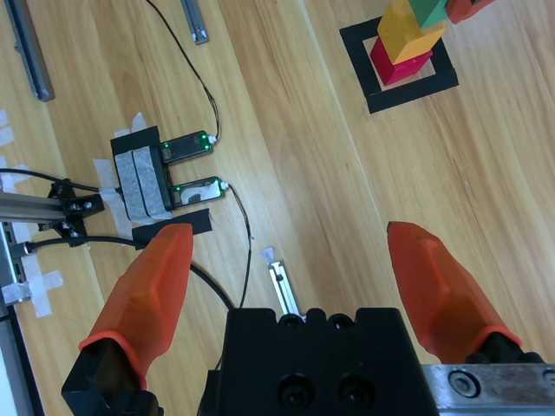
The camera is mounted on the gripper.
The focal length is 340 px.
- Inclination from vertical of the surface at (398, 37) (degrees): 4
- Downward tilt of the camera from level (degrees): 86
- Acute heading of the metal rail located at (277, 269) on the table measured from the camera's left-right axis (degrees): 69
